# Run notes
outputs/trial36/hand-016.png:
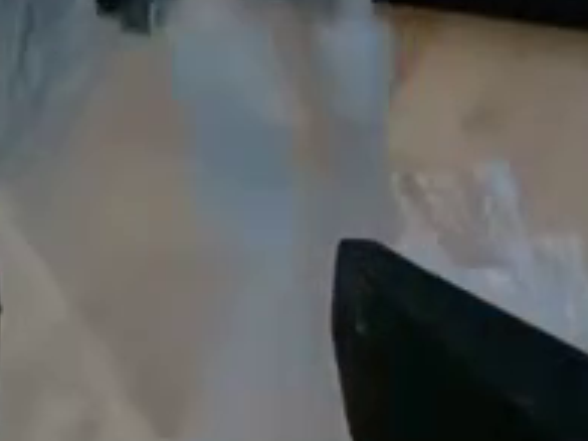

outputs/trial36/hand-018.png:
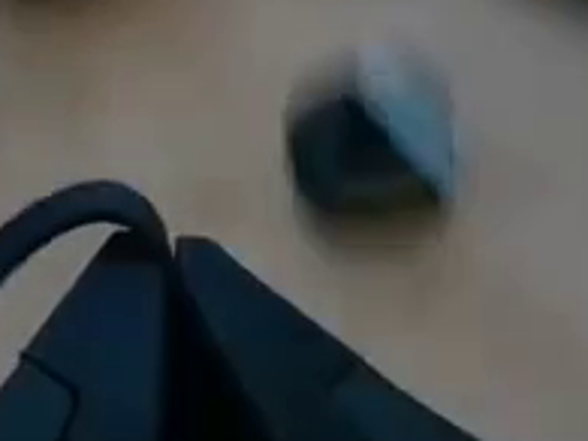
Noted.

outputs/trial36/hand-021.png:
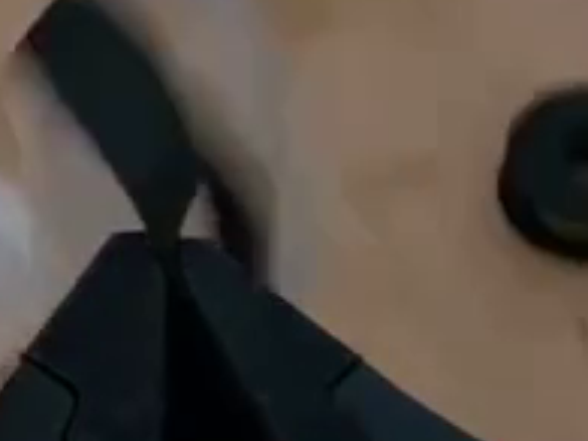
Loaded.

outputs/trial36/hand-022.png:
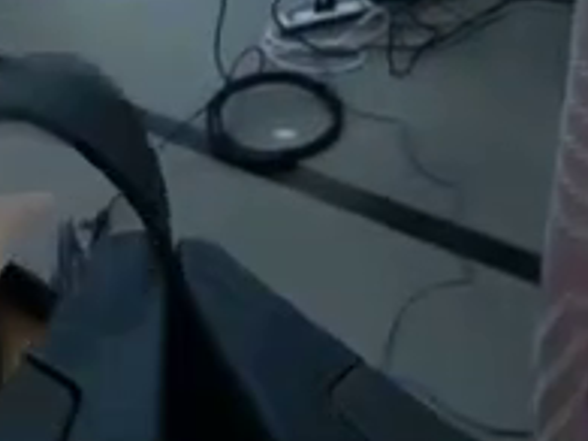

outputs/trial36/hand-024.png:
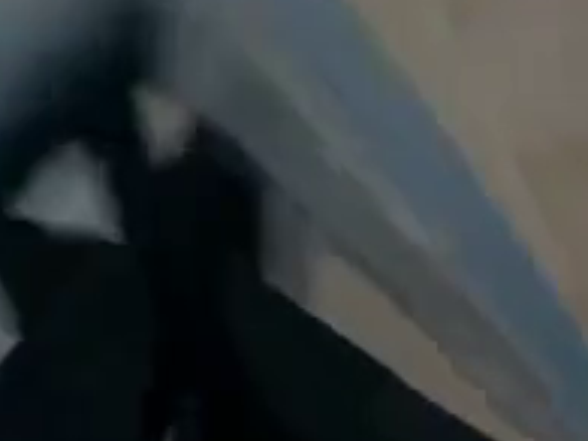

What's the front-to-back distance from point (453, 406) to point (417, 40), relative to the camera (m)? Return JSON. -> {"result_m": 0.055}
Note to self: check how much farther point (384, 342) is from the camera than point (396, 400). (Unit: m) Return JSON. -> {"result_m": 0.292}
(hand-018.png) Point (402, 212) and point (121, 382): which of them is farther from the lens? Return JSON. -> {"result": "point (402, 212)"}
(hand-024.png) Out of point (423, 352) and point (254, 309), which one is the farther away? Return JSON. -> {"result": "point (423, 352)"}
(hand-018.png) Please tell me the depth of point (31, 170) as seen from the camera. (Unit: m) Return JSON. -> {"result_m": 0.474}
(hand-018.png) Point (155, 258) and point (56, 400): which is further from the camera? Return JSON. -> {"result": "point (155, 258)"}
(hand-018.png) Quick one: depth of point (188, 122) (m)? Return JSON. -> {"result_m": 0.476}
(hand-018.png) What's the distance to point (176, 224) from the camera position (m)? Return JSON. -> {"result_m": 0.447}
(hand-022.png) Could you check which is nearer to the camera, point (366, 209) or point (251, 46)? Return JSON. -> {"result": "point (366, 209)"}
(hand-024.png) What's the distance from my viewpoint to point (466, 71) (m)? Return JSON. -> {"result_m": 0.400}
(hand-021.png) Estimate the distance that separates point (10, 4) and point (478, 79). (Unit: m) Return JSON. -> {"result_m": 0.246}
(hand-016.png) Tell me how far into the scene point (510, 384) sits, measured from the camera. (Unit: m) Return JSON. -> {"result_m": 0.077}
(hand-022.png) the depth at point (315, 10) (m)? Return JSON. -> {"result_m": 2.469}
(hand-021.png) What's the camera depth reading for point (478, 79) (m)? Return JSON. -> {"result_m": 0.481}
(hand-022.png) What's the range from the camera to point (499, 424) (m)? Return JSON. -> {"result_m": 1.522}
